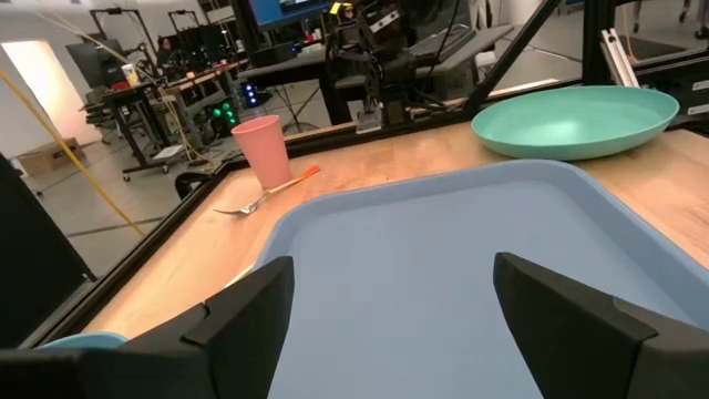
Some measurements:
Input: State how much farther from the camera pixel (55,196) is than the tray at (394,272).
Output: About 3.86 m.
Input: depth from camera for pixel (620,145)
Output: Around 0.41 m.
Input: How far does pixel (64,282) lie from the point of view of this shot?
Output: The camera is 2.14 m from pixel (64,282).
Input: Distance between the tray at (394,272) and pixel (71,226) please
Output: approx 3.88 m
Input: Is pixel (24,79) farther from the camera than pixel (578,171), or is it the other way around?
Output: Pixel (24,79).
Input: What distance is there between pixel (452,304) and pixel (24,79)?
Output: I'd say 5.54 m.
